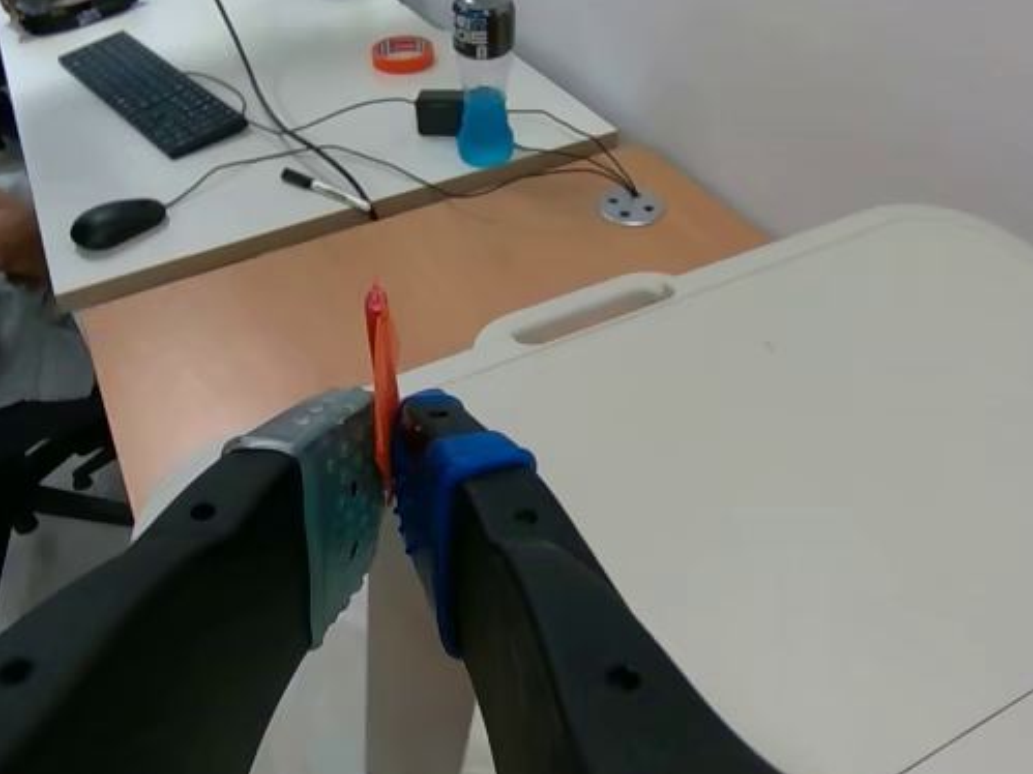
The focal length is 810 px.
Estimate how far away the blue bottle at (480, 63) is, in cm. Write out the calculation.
Real size ≈ 5.7 cm
Edge pixels: (460, 63), (512, 63)
Size in the image = 512 − 460 = 52 px
Distance from the camera = focal length × real size / size in the image = 810 × 5.7 / 52 = 88.8 cm
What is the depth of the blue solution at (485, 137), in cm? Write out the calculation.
Real size ≈ 8.7 cm
Edge pixels: (485, 87), (485, 166)
Size in the image = 166 − 87 = 79 px
Distance from the camera = focal length × real size / size in the image = 810 × 8.7 / 79 = 89.2 cm
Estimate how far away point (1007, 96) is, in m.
0.595
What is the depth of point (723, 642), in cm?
32.3
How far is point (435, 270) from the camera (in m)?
0.835
